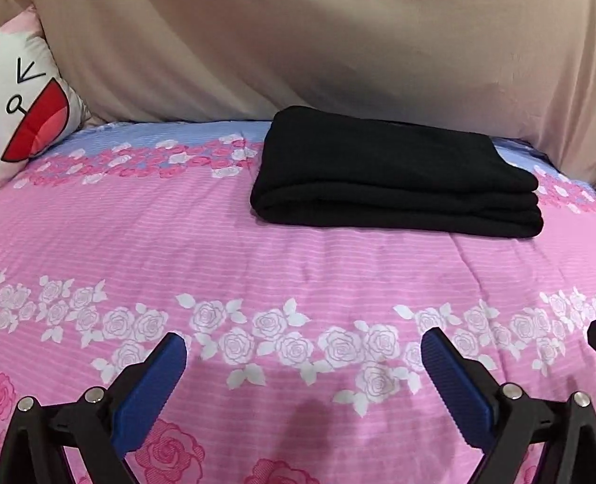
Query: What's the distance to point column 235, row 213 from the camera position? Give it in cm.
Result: 26.1 cm.
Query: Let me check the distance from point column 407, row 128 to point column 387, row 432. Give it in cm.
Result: 35.1 cm.
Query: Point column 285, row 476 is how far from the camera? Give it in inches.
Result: 3.9 in.
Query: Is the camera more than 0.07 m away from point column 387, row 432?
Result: Yes.
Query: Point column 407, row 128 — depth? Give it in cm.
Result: 34.5 cm.
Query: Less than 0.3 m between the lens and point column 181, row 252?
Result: Yes.
